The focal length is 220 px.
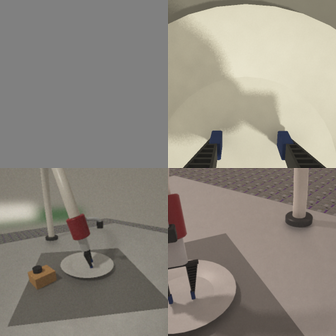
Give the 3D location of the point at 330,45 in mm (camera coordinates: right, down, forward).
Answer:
(53, -26, 154)

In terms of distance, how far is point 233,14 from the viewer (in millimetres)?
151

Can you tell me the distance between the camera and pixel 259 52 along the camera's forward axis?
0.514ft

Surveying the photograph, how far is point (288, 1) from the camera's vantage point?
0.169 meters

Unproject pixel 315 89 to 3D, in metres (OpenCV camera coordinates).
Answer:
(0.044, 0.004, 0.160)

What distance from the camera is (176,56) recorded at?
152mm

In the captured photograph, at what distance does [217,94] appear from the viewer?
160 mm

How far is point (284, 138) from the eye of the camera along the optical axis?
5.73 inches

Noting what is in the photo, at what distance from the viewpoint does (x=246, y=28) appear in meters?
0.153

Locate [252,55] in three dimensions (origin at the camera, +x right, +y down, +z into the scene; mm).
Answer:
(0, -20, 157)

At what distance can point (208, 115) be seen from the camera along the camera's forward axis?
0.159m

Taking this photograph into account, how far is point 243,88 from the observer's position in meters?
0.161
